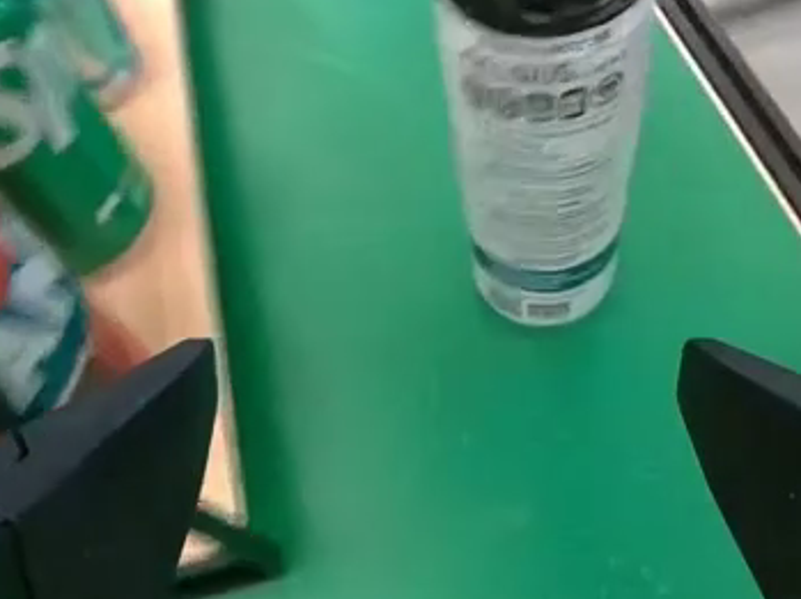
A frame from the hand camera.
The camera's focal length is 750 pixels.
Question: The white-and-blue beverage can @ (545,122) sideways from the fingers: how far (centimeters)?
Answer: Right 3.4 cm.

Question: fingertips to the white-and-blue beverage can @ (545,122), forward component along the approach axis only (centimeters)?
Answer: 10.5 cm.

